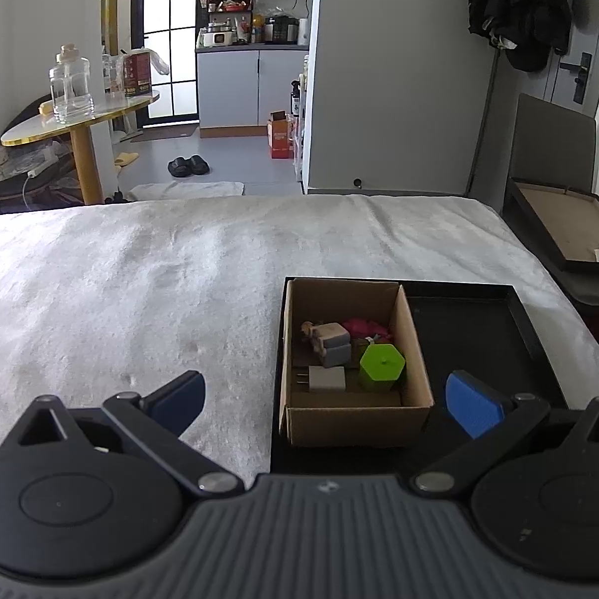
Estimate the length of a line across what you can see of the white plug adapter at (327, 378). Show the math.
Physical size ≈ 4.4 cm
Edge pixels: (309, 378), (345, 379)
Apparent size = √((345 − 309)² + (379 − 378)²) = 36 px
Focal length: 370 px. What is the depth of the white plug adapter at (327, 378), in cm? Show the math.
Depth = focal length × physical size / apparent size = 370 × 4.4 / 36 = 45.2 cm
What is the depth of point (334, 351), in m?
0.44
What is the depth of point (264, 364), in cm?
46.9
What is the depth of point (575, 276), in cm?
71.4
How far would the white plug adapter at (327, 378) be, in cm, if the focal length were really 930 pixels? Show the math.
Depth = focal length × physical size / apparent size = 930 × 4.4 / 36 = 113.7 cm
